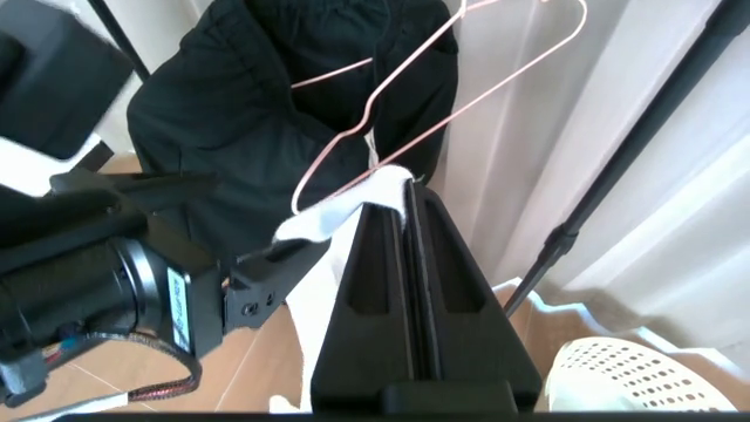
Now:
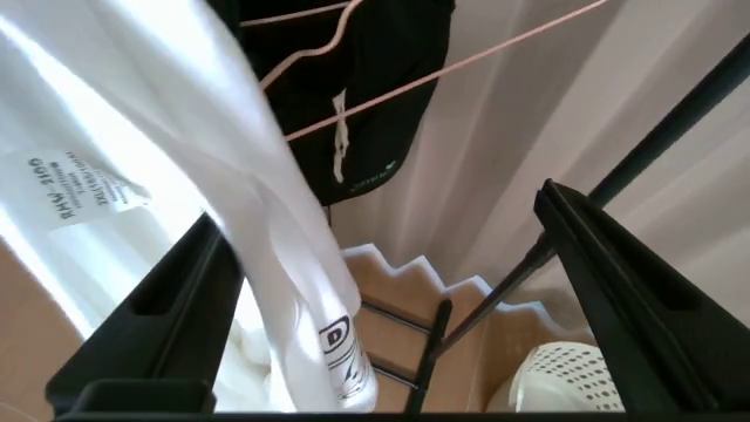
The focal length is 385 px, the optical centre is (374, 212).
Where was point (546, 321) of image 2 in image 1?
[590, 322]
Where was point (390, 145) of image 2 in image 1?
[417, 165]
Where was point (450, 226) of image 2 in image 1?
[485, 232]
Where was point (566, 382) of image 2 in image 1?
[611, 379]
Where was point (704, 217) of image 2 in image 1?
[728, 214]
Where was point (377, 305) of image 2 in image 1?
hidden
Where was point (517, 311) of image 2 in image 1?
[560, 312]
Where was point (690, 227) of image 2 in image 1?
[716, 224]
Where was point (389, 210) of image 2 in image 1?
hidden
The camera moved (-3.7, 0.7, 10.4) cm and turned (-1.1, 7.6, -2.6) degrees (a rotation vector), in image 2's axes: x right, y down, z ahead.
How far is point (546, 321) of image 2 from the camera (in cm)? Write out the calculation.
In image 1: (590, 322)
Lens distortion: small
With the camera's turn undone = (590, 322) rotated by (1.1, -7.6, 2.6) degrees = (522, 316)
Disparity in x = 522 - 546 = -24 px
Pixels from centre = 522 - 374 = 148 px
Depth = (focal length * move right - pixels from centre * move ahead) / disparity = (385 * (-3.7) - 148 * 10.4) / (-24) = (-1424.5 - 1539.2) / (-24) = -2963.7 / (-24) = 123.5 cm
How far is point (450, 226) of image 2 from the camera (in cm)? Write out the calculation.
In image 1: (485, 232)
Lens distortion: small
With the camera's turn undone = (485, 232) rotated by (1.1, -7.6, 2.6) degrees = (431, 228)
Disparity in x = 431 - 450 = -19 px
Pixels from centre = 431 - 374 = 57 px
Depth = (focal length * move right - pixels from centre * move ahead) / disparity = (385 * (-3.7) - 57 * 10.4) / (-19) = (-1424.5 - 592.8) / (-19) = -2017.3 / (-19) = 106.2 cm
